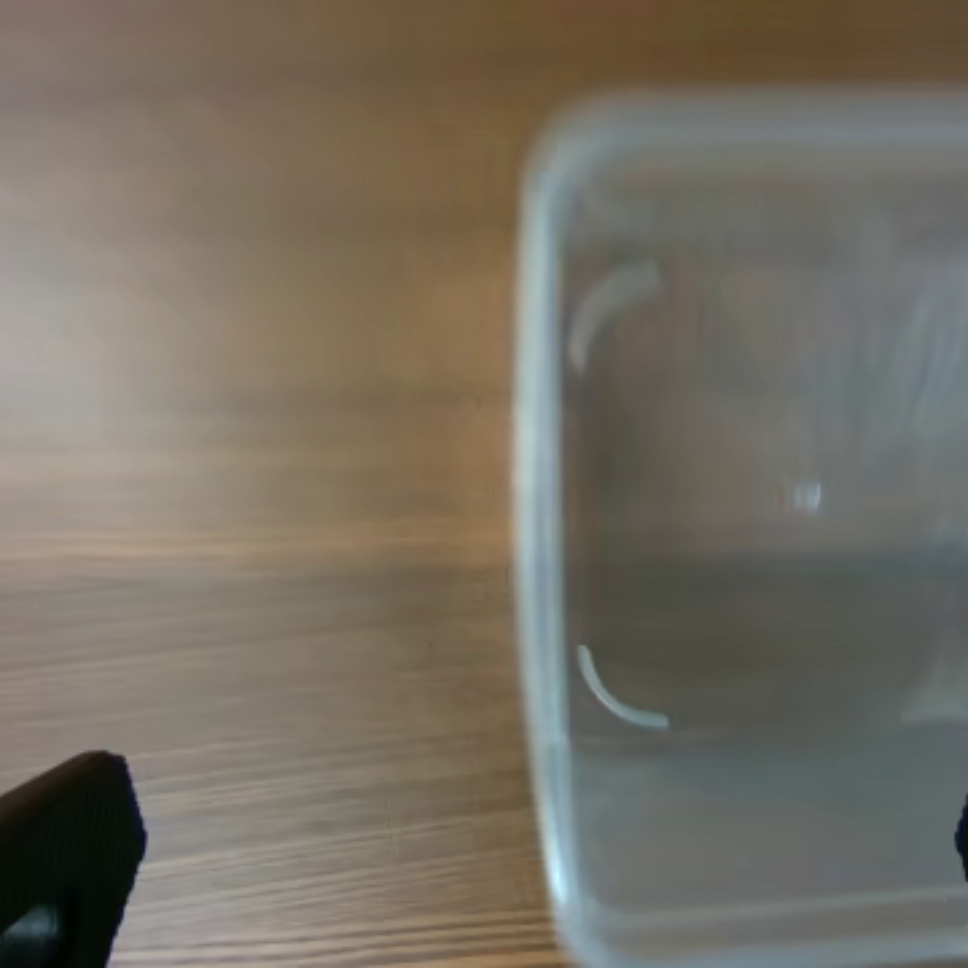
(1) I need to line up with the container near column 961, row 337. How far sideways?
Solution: Approximately 0.131 meters to the right.
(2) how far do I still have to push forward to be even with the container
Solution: Roughly 0.206 meters ahead of the tips.
